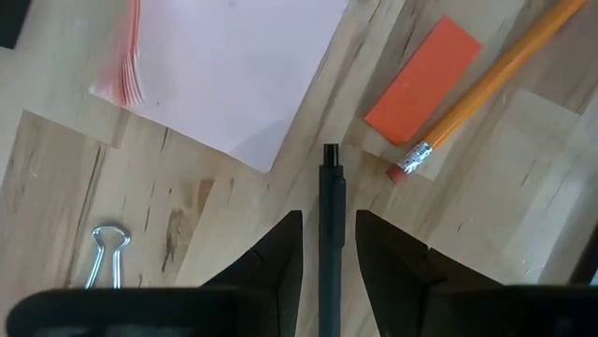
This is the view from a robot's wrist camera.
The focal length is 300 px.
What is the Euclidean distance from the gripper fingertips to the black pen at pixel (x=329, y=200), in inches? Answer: around 0.8 in
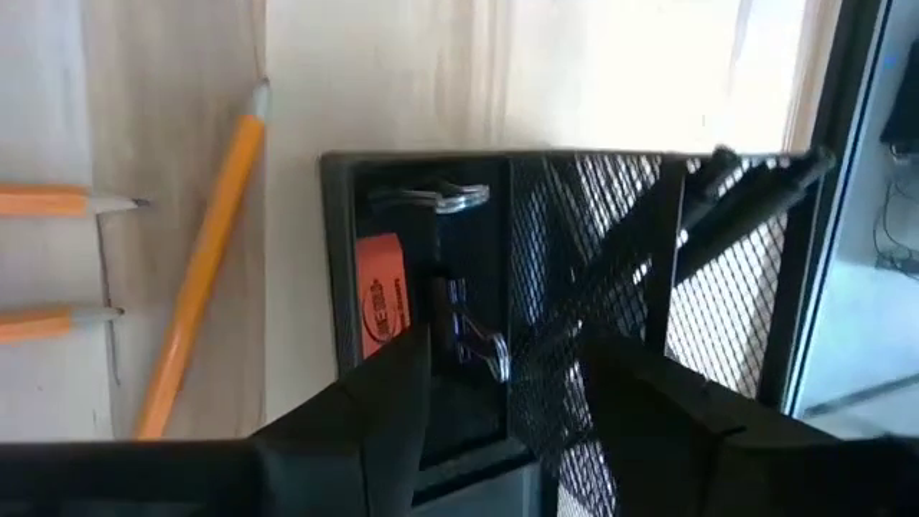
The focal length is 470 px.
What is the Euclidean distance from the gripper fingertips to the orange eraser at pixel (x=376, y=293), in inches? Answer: around 2.7 in
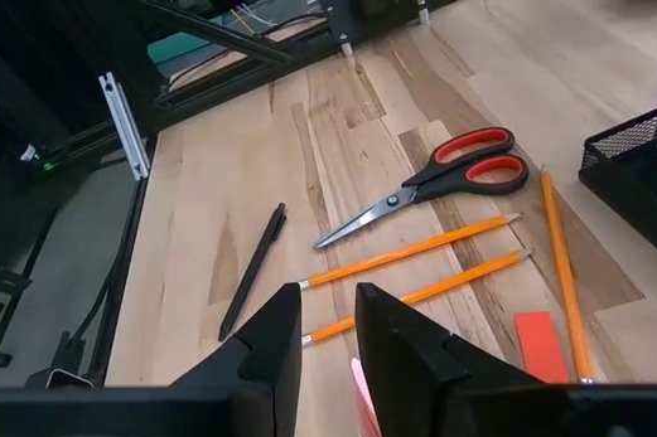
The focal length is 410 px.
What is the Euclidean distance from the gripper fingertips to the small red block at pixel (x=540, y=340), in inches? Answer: around 7.8 in
